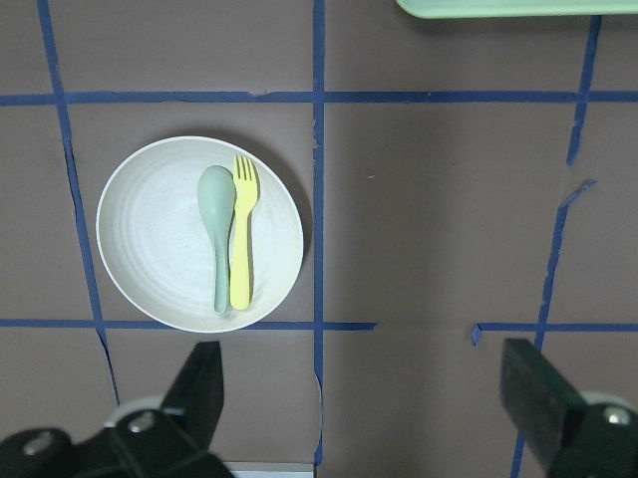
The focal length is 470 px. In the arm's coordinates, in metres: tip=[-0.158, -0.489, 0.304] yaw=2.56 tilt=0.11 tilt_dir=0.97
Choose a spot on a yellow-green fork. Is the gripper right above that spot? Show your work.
Yellow-green fork: pixel (240, 240)
Spot straight below the gripper: (346, 180)
Offset right in the picture ~ -0.102 m
Offset up in the picture ~ -0.055 m
Picture right, in the arm's axes = (cos(yaw), sin(yaw)) = (cos(2.56), sin(2.56)) = (-0.836, 0.549)
Picture up, in the arm's axes = (-sin(yaw), cos(yaw)) = (-0.549, -0.836)
Move = offset right * picture right + offset up * picture up = -0.102 * (-0.836, 0.549) + (-0.055) * (-0.549, -0.836) = (0.115, -0.010) m
Goal = tip + move = (-0.158, -0.489) + (0.115, -0.010) = (-0.043, -0.499) m
Length of the move = sqrt(0.115**2 + (-0.010)**2) = 0.115 m
Lined up (within 0.02 m)? 0.115 >= 0.02, so no
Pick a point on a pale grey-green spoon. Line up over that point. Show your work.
Pale grey-green spoon: pixel (216, 229)
Spot straight below the gripper: (346, 180)
Offset right in the picture ~ -0.124 m
Offset up in the picture ~ -0.042 m
Picture right, in the arm's axes = (cos(yaw), sin(yaw)) = (cos(2.56), sin(2.56)) = (-0.836, 0.549)
Picture up, in the arm's axes = (-sin(yaw), cos(yaw)) = (-0.549, -0.836)
Move = offset right * picture right + offset up * picture up = -0.124 * (-0.836, 0.549) + (-0.042) * (-0.549, -0.836) = (0.127, -0.033) m
Goal = tip + move = (-0.158, -0.489) + (0.127, -0.033) = (-0.031, -0.522) m
Length of the move = sqrt(0.127**2 + (-0.033)**2) = 0.131 m
Lined up already (within 0.02 m)? 0.131 >= 0.02, so no
